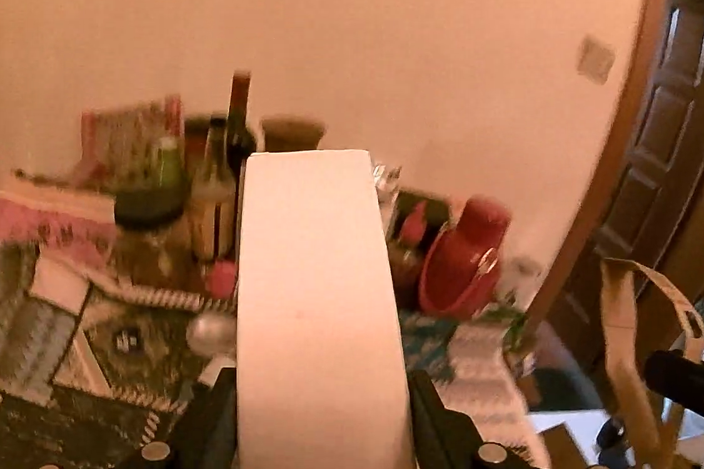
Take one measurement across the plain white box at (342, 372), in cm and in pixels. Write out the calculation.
Real size ≈ 4.9 cm
Endpoints: (237, 379), (404, 369)
Size in the image = √((404 - 237)² + (379 - 369)²) = 167 px
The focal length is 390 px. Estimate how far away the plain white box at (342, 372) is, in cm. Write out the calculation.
Distance = focal length × real size / size in the image = 390 × 4.9 / 167 = 11.4 cm
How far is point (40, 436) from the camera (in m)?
0.301
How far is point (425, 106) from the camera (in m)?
0.669
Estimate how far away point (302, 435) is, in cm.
10.0
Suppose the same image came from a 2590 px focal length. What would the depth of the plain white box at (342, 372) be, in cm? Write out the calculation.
Distance = focal length × real size / size in the image = 2590 × 4.9 / 167 = 76.0 cm
